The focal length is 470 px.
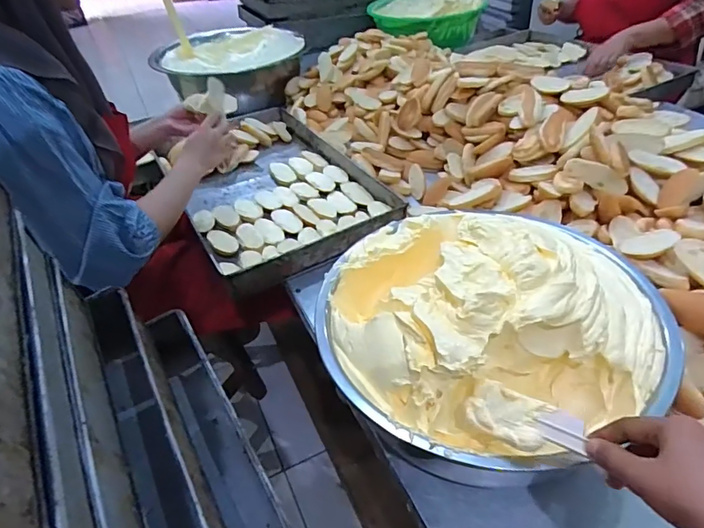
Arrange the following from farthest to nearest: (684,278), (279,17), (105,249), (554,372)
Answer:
(279,17), (105,249), (684,278), (554,372)

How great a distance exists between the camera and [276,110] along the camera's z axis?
4.198ft

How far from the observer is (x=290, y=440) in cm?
126.0

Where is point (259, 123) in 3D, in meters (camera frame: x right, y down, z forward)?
(-0.243, -0.370, 1.240)

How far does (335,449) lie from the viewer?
1.167m

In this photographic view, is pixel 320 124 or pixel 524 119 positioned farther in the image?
pixel 320 124

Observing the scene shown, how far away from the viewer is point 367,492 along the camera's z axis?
1.052 metres

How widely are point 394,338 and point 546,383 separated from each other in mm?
169

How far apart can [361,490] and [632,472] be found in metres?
0.853

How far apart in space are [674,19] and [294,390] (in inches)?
60.14

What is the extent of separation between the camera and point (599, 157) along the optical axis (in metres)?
0.757

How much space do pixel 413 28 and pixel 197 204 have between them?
106.6 cm

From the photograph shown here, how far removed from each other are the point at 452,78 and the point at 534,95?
0.602ft

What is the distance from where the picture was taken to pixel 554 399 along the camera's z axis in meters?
0.493

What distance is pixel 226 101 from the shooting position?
3.113 feet

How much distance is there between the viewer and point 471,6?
5.801 feet

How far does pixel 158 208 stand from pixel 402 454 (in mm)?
517

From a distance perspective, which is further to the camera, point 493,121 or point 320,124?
point 320,124

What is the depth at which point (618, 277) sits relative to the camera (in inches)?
21.09

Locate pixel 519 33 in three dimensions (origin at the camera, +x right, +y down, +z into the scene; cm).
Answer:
(63.0, -86.7, 177.6)

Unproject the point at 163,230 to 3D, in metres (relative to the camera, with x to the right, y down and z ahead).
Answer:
(-0.303, -0.054, 0.760)

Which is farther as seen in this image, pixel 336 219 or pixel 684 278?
pixel 336 219

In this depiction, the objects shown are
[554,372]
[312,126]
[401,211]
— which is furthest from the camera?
[312,126]
